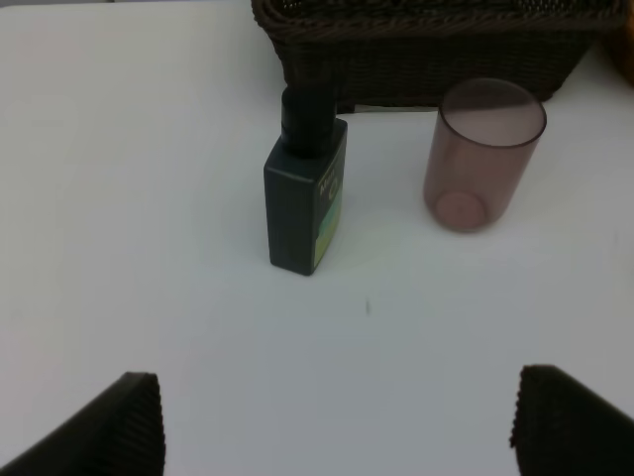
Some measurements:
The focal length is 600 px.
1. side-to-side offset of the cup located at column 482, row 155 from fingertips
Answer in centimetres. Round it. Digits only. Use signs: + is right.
10
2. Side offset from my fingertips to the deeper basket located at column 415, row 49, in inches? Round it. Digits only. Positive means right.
3
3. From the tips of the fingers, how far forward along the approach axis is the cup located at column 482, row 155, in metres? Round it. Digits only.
0.27
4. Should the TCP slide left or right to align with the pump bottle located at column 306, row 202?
left
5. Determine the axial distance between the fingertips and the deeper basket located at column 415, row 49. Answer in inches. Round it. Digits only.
15
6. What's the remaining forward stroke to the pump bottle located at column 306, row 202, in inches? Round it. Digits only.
9
